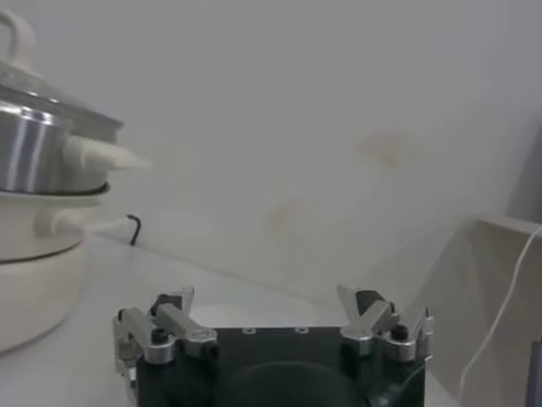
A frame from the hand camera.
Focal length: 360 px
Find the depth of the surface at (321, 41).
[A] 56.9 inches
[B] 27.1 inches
B
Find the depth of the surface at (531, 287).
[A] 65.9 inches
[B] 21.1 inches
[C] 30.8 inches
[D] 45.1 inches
B
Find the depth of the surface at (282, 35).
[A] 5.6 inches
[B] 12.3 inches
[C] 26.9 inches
C
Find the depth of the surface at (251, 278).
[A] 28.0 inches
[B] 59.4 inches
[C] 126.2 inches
A
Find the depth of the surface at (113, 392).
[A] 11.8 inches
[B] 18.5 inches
A
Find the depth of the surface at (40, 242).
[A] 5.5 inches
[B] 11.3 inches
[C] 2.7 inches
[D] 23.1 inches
B
